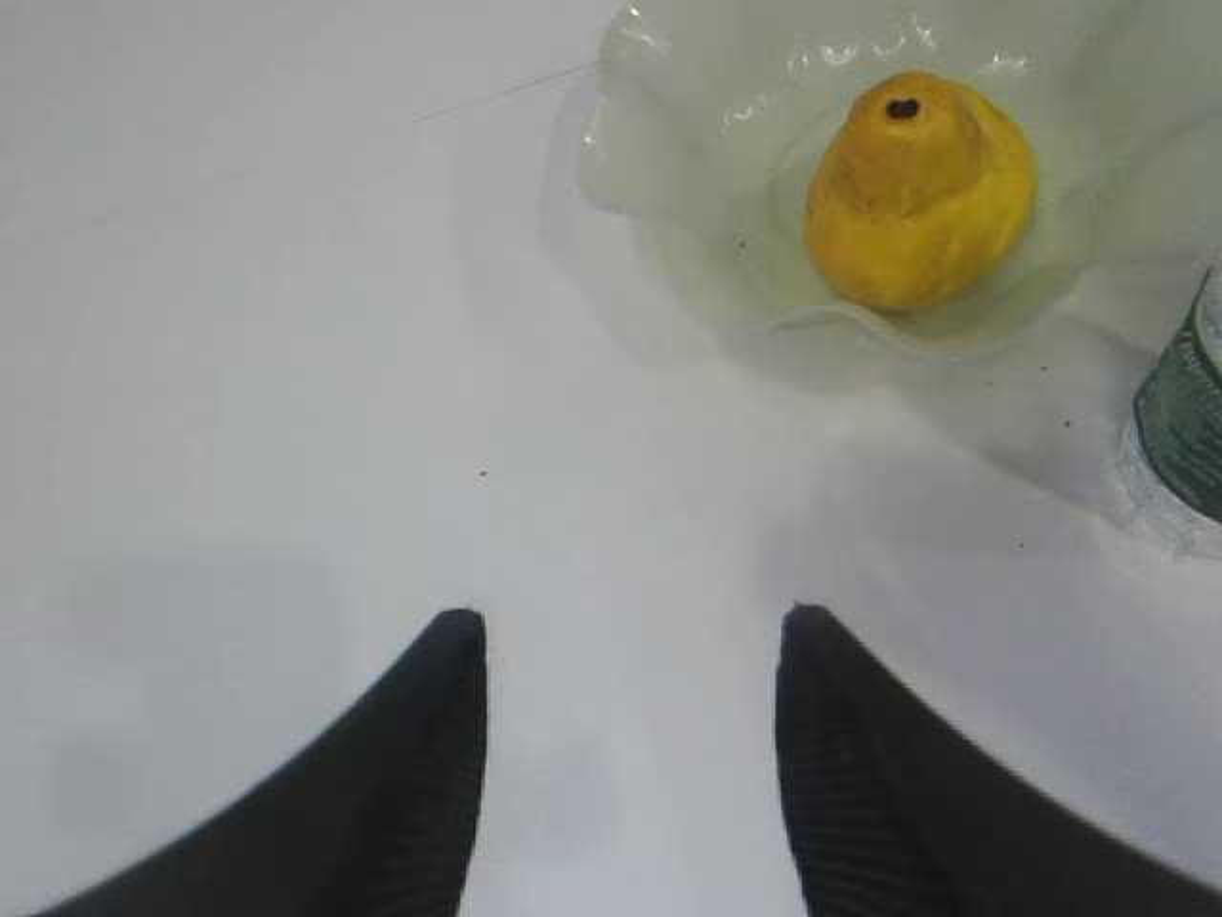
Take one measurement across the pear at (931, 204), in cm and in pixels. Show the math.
True size ~ 6.7 cm
Opposite edges: (825, 151), (1013, 245)
Size in pixels = sqrt((1013 - 825)**2 + (245 - 151)**2) = 210 px
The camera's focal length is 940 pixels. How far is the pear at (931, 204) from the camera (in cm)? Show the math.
Depth = focal length * true size / size in pixels = 940 * 6.7 / 210 = 30.0 cm
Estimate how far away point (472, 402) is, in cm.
35.7
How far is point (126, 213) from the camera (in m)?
0.451
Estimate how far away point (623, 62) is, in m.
0.351
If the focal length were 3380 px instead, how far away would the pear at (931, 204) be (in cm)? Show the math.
Depth = focal length * true size / size in pixels = 3380 * 6.7 / 210 = 107.8 cm
